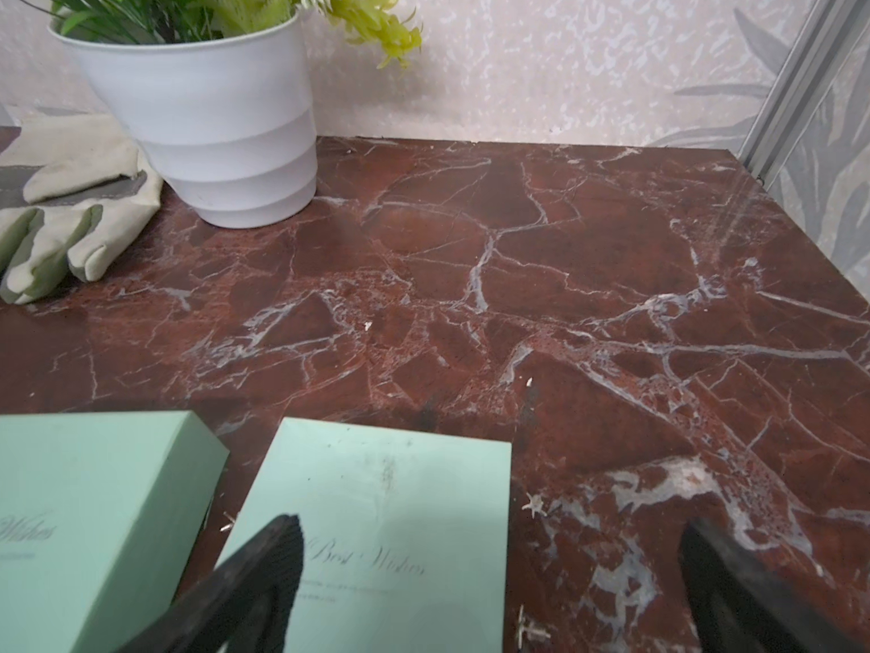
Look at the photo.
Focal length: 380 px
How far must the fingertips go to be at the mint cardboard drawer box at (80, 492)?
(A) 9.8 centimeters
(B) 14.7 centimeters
(B)

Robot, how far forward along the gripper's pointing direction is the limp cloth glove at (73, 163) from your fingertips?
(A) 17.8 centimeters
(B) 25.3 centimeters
(B)

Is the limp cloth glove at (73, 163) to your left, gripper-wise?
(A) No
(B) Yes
(B)

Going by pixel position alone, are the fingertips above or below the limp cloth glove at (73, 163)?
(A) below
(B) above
(A)

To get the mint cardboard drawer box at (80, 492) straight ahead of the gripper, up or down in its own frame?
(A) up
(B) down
(B)

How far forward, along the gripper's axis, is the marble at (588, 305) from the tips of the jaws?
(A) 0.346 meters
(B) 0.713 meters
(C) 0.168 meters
(C)

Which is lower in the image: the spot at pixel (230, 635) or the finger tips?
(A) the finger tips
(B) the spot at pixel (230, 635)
(B)

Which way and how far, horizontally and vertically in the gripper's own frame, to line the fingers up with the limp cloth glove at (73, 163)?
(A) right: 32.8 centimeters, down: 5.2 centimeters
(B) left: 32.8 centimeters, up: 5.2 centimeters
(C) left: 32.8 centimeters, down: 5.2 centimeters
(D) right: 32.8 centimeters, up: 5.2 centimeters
(B)

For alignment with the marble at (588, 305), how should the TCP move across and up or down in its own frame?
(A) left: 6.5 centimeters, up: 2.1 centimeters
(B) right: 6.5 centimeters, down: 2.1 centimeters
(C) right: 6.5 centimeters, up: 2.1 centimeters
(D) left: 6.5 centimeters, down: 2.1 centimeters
(B)

